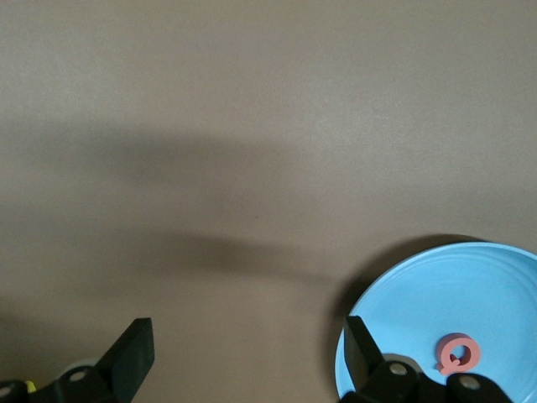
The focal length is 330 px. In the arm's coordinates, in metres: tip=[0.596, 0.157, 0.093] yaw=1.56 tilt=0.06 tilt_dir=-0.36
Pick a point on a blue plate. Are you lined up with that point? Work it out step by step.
Blue plate: pixel (419, 301)
Going straight down, the gripper lands at: (257, 257)
Error right in the picture ≈ 0.129 m
Error up in the picture ≈ -0.038 m
Picture right, in the arm's axes = (cos(yaw), sin(yaw)) = (cos(1.56), sin(1.56)) = (0.011, 1.000)
Picture up, in the arm's axes = (-sin(yaw), cos(yaw)) = (-1.000, 0.011)
Move = error right * picture right + error up * picture up = 0.129 * (0.011, 1.000) + (-0.038) * (-1.000, 0.011) = (0.039, 0.129) m
New position = tip + move = (0.596, 0.157) + (0.039, 0.129) = (0.635, 0.286) m
Distance to move = sqrt(0.039^2 + 0.129^2) = 0.135 m
Lined up (within 0.02 m)? 0.135 >= 0.02, so no
